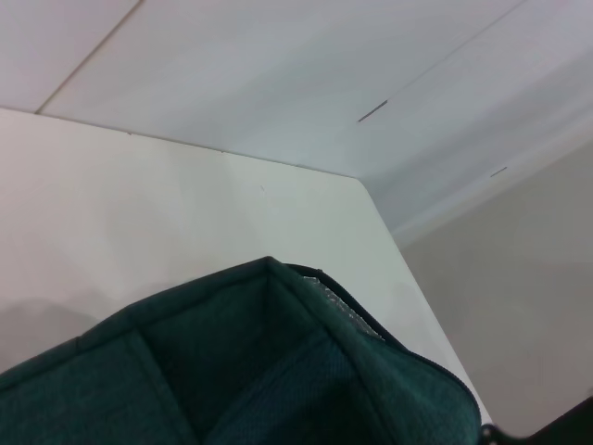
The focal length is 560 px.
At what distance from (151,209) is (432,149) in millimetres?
593

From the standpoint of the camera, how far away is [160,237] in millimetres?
470

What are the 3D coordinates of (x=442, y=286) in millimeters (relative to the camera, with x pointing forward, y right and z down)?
(1698, 454, 185)

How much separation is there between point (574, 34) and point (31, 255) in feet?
2.293

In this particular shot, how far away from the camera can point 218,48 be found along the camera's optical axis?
45.0 centimetres

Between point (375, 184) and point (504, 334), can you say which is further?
point (504, 334)

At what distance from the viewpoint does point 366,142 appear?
0.781m

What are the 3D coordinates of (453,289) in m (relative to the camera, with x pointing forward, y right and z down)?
(1.683, 0.483, 0.191)

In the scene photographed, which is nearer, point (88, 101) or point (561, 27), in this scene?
point (88, 101)

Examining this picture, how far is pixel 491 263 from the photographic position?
1623mm

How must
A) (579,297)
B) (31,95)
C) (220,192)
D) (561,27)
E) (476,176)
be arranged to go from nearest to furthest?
(31,95)
(220,192)
(561,27)
(476,176)
(579,297)

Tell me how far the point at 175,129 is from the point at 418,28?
0.254m

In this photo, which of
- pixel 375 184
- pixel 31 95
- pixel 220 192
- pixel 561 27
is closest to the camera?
pixel 31 95

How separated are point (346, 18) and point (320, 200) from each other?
31.4 centimetres

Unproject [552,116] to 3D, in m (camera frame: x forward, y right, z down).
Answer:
(1.065, 0.489, -0.204)

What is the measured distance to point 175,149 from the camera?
55.1 centimetres

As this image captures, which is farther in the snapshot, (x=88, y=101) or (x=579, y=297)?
(x=579, y=297)

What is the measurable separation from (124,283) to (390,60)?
356 millimetres

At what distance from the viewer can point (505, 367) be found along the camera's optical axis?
162.5cm

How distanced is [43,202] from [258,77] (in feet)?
0.722

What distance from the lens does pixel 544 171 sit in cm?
154.5

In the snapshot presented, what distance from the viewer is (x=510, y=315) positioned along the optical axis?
1.609 meters

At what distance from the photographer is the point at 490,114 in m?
0.893
